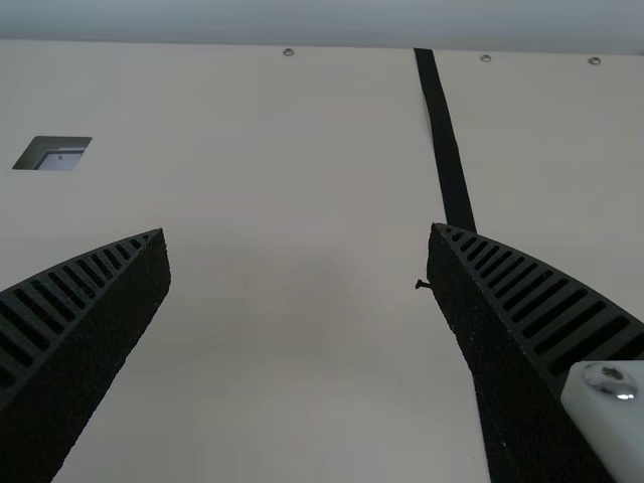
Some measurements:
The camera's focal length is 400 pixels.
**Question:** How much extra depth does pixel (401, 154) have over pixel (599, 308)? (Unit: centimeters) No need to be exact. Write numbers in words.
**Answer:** Thirty-two centimetres.

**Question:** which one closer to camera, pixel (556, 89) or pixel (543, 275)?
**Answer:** Pixel (543, 275).

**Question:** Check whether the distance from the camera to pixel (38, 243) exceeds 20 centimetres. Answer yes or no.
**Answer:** Yes.

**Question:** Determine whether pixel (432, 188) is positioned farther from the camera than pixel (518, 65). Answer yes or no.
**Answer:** No.

